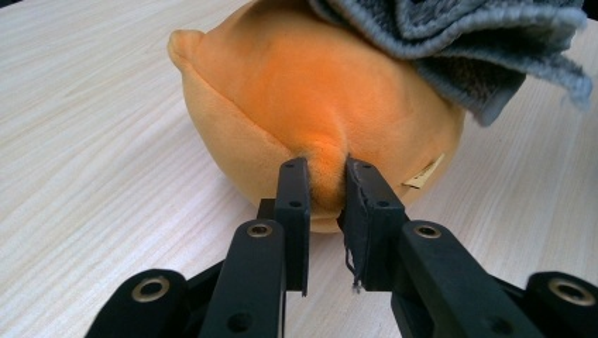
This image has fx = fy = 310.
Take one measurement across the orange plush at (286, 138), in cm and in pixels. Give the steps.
Real size ~ 7.8 cm
Endpoints: (250, 199), (350, 31)
Apparent size = sqrt((350 - 250)**2 + (199 - 31)**2) = 196 px
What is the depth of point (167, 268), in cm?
16.0
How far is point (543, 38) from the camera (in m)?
0.100
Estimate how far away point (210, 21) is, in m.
0.301
